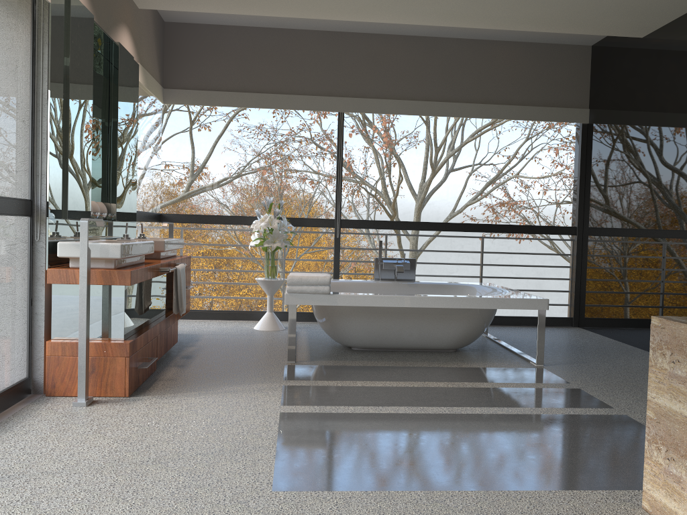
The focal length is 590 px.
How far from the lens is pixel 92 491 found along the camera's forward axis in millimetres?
2137

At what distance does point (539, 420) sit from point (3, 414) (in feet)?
8.95

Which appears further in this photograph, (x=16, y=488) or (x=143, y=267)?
(x=143, y=267)

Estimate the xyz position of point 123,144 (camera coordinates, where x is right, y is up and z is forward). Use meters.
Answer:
(-1.70, 0.82, 4.58)

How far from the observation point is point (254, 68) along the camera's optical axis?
6038mm

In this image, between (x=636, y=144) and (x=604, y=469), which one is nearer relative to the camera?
(x=604, y=469)

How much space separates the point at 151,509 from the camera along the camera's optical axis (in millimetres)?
2021

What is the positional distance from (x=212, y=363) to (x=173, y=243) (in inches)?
41.6

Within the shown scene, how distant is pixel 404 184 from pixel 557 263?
2428 mm

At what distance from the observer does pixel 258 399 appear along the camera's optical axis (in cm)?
335

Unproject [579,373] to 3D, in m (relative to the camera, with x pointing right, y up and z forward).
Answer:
(1.68, -0.87, 4.24)

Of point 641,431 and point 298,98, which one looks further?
point 298,98

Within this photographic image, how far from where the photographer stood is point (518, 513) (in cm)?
207

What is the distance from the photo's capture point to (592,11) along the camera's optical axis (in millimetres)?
4778

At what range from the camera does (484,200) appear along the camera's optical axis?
8077 millimetres

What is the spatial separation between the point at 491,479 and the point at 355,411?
0.98 m

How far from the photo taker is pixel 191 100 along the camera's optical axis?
599 cm

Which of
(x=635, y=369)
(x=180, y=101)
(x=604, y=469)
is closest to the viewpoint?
(x=604, y=469)

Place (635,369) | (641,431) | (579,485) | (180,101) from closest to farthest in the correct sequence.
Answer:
(579,485), (641,431), (635,369), (180,101)

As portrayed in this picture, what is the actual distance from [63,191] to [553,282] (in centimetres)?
668

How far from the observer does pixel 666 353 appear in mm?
2023

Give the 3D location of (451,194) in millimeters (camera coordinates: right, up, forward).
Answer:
(1453, 771, 7980)

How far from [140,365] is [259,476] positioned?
150 cm
